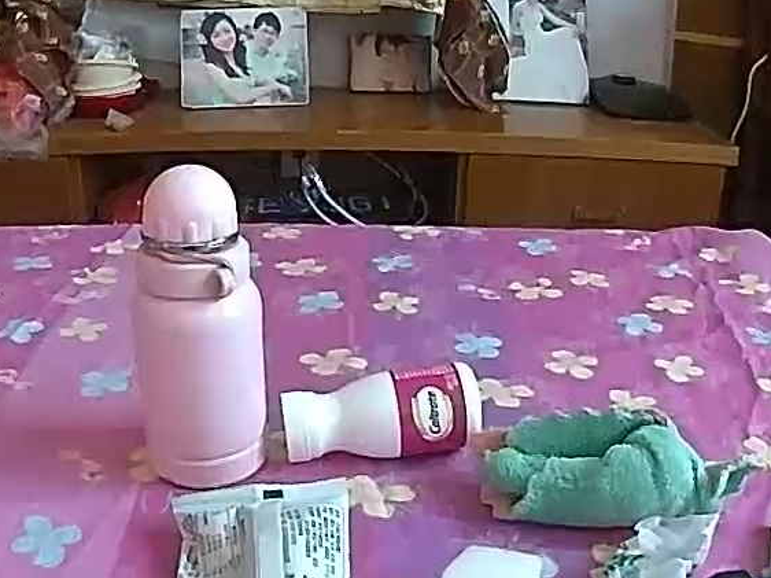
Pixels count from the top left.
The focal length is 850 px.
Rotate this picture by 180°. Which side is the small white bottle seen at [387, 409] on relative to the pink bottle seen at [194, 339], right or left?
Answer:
left
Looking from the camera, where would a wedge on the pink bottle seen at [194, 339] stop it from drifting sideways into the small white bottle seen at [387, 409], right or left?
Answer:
right
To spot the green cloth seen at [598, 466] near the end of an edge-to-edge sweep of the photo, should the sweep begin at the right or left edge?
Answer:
left
